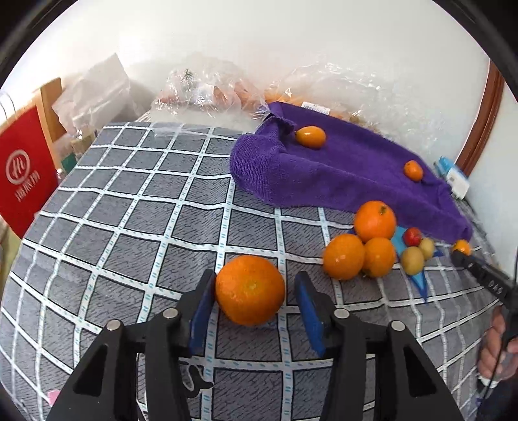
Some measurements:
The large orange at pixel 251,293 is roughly 3.7 cm across.
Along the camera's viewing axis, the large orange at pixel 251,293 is 9.6 cm out.
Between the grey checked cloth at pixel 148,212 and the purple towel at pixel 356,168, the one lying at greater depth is the purple towel.
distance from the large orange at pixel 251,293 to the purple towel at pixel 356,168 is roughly 23.6 cm
